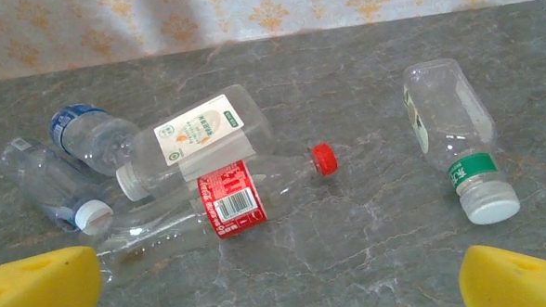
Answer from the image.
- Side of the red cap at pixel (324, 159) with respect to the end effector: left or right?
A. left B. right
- B
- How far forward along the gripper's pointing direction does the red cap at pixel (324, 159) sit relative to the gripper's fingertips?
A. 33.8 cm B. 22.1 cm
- B
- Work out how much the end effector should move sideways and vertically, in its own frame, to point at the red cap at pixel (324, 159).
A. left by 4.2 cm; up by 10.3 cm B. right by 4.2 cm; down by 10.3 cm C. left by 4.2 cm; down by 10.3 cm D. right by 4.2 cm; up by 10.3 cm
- B
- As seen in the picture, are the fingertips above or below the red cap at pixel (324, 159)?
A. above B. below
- B
